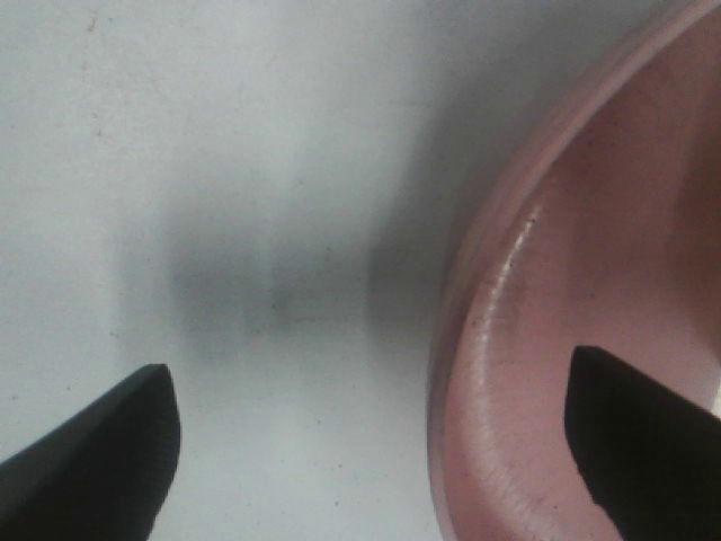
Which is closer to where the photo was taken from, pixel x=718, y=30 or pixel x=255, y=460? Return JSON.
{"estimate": "pixel x=718, y=30"}
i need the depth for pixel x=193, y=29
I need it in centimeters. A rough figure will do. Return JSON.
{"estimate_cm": 12}
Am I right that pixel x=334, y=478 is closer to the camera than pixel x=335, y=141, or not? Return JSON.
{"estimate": false}
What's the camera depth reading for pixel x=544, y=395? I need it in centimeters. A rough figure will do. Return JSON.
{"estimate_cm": 15}
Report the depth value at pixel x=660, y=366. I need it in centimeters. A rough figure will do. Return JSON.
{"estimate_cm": 15}
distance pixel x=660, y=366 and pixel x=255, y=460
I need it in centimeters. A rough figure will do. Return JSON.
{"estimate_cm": 11}
